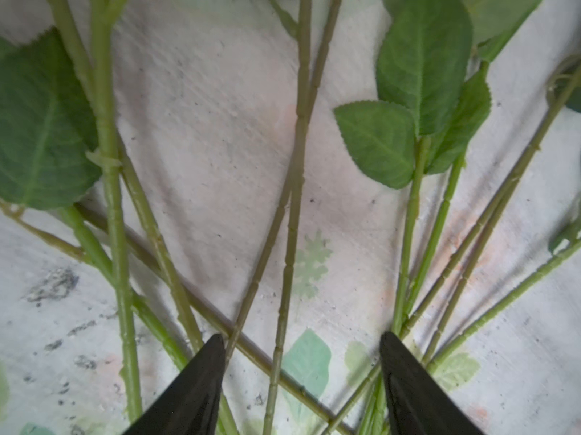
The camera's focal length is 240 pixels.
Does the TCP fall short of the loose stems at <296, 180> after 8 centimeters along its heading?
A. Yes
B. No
B
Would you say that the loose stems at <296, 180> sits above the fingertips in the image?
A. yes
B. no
A
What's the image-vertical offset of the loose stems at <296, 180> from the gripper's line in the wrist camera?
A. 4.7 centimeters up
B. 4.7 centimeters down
A
